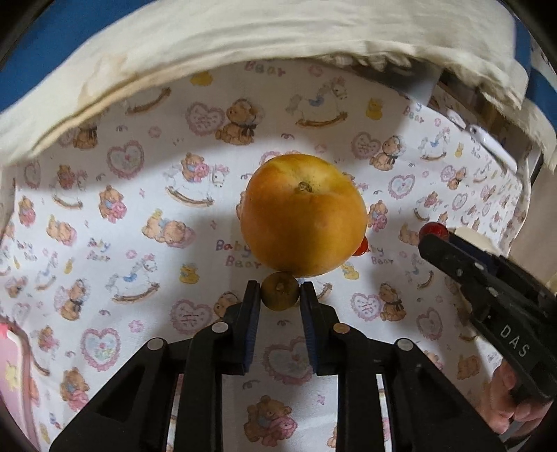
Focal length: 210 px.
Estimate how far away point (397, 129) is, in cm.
15.1
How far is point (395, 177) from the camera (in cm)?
19.0
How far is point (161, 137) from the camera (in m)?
0.134
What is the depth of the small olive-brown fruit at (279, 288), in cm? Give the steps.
True size ≈ 2.3 cm
Opposite edges: (279, 271), (281, 310)
Size in the image = √((281 − 279)² + (310 − 271)²) = 39 px
Distance = focal length × true size ÷ size in the image = 210 × 2.3 ÷ 39 = 12.4 cm
